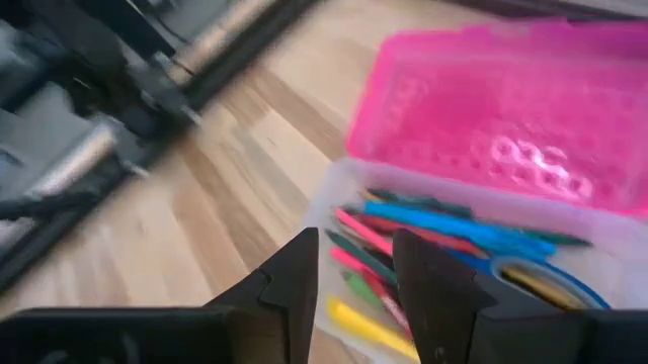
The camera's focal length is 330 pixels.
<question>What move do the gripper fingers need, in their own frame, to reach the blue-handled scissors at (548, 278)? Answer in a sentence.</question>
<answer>The fingertips need to go 13 centimetres right, 7 centimetres down and 7 centimetres forward.</answer>
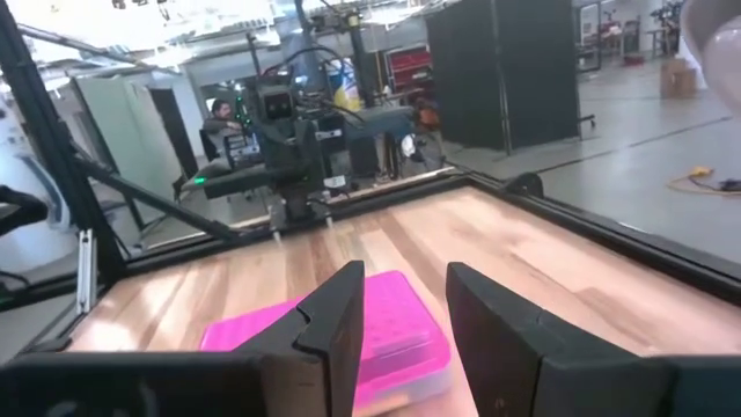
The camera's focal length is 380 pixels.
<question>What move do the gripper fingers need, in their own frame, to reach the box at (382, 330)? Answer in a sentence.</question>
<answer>The fingertips need to go 0 centimetres left, 14 centimetres down and 16 centimetres forward.</answer>
